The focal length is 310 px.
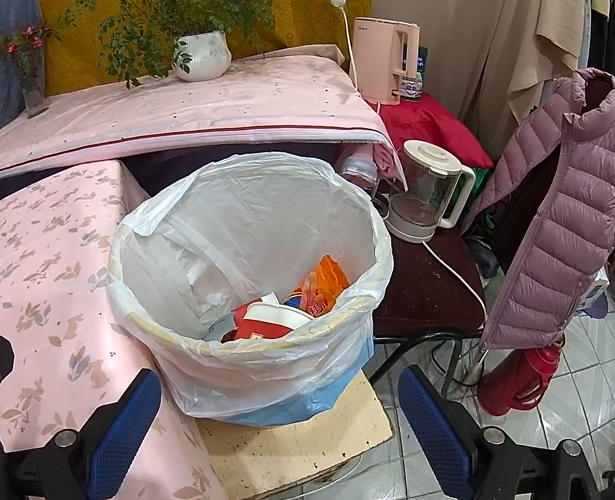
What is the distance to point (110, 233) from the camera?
28.6 cm

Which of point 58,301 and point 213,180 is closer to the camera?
point 58,301

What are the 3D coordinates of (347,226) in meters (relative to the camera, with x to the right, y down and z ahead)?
(0.043, -0.025, 0.336)

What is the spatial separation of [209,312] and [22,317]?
253 mm

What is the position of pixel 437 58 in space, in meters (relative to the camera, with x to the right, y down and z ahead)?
(0.446, -0.656, 0.859)

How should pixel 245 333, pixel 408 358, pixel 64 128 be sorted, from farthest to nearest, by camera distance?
pixel 408 358
pixel 64 128
pixel 245 333

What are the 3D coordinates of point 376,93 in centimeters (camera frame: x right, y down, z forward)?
(18.6, -41.3, 74.4)

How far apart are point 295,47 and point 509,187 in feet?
2.484

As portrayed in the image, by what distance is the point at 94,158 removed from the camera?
0.432 meters

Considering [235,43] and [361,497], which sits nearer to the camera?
[361,497]

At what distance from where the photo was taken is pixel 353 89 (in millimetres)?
609

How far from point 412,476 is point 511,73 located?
1217mm

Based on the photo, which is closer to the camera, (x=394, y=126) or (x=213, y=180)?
(x=213, y=180)

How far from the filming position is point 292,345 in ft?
0.606

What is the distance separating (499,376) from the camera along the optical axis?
80.8 centimetres

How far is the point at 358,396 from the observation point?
0.411 m

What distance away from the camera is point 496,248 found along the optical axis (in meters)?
0.704

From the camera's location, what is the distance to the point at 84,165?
43.3 centimetres

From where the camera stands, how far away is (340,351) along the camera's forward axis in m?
0.221

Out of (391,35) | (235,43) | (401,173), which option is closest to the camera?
(401,173)

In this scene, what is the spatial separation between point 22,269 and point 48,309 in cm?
9.8

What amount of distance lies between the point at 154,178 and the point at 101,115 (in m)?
0.207

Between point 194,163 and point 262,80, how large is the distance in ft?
0.914
